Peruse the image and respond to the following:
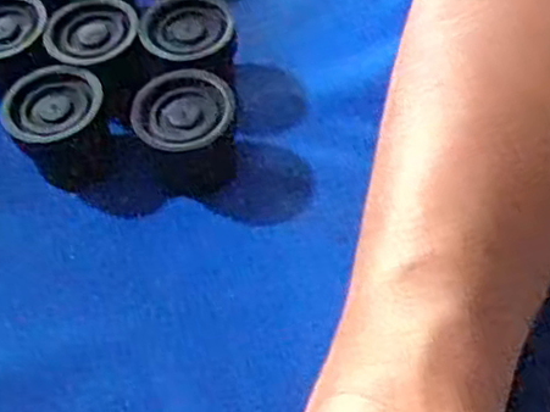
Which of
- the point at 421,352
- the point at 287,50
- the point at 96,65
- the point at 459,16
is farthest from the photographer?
the point at 287,50

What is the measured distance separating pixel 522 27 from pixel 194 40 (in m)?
0.117

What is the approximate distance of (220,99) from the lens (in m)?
0.291

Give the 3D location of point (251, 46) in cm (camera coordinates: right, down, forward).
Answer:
(-0.9, -6.4, 33.8)

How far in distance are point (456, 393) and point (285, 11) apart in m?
0.206

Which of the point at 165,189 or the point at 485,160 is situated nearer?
the point at 485,160

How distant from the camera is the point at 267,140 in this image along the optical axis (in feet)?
1.029

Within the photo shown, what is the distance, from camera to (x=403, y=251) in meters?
0.211

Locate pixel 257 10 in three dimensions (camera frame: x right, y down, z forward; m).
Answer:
(-0.007, -0.082, 0.349)

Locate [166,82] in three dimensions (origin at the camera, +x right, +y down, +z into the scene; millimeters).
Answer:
(-38, -43, 291)

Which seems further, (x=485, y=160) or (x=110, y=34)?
(x=110, y=34)

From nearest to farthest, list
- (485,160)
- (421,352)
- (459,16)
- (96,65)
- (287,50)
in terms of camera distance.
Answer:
1. (421,352)
2. (485,160)
3. (459,16)
4. (96,65)
5. (287,50)

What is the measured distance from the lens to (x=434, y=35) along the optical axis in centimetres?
25.9

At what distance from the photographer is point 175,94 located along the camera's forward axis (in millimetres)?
290

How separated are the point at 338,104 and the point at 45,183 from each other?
114mm

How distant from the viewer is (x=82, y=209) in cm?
30.6

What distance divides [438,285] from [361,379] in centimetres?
3.0

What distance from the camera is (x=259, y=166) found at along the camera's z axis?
0.308 metres

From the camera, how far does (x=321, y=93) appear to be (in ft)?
1.064

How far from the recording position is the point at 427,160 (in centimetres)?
22.8

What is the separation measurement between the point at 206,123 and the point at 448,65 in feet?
0.276

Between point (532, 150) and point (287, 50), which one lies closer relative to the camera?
point (532, 150)

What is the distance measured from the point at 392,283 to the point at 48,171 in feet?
0.517
